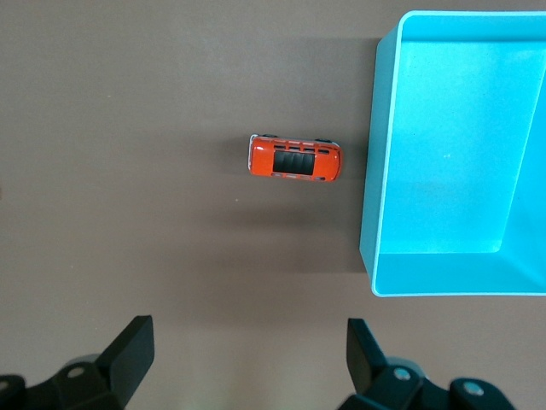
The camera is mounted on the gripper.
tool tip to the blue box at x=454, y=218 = 43.6 cm.
